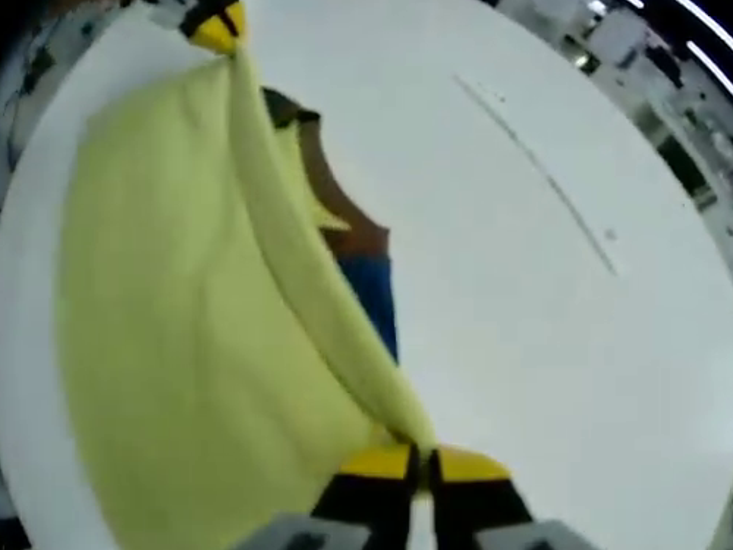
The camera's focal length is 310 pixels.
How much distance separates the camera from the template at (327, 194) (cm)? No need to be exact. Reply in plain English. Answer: From the viewpoint of this photo, the template at (327, 194) is 18 centimeters away.
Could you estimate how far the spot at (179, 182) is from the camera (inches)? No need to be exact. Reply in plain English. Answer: The spot at (179, 182) lies at roughly 6 inches from the camera.
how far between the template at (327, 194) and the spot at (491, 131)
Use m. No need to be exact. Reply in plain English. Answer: The direct distance between the template at (327, 194) and the spot at (491, 131) works out to 0.19 meters.
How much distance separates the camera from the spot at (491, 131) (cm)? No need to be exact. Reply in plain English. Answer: The depth of the spot at (491, 131) is 27 centimeters.
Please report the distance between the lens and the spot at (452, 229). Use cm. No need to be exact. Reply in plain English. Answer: Measured from the camera, the spot at (452, 229) is 20 centimeters away.
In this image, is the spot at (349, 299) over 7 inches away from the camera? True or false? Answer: false
